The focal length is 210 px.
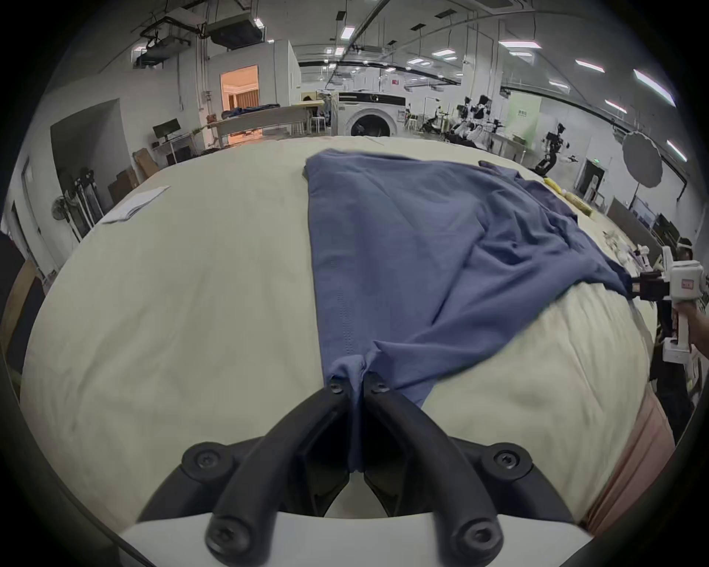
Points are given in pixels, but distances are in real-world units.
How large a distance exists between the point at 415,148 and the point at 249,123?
1363 millimetres

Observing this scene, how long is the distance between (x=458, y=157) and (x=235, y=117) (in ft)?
5.020

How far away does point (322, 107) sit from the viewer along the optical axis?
1183 mm

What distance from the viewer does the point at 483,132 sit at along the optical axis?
3.333 metres

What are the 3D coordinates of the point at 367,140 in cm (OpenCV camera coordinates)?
(4.2, -49.7, 61.6)

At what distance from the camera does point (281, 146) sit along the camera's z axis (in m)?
0.542

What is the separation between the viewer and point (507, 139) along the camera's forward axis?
121.21 inches

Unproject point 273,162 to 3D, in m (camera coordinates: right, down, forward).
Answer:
(-0.185, -0.275, 0.398)

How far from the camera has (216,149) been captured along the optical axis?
12.974 ft

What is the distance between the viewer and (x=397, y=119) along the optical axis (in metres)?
1.427

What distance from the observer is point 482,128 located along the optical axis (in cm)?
318.4

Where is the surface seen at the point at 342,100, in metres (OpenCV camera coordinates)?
(-0.099, -1.469, 1.251)

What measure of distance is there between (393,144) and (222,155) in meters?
0.593

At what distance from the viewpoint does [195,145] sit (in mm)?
3621

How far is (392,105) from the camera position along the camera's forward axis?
1.314 m

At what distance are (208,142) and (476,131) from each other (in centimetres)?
663.9
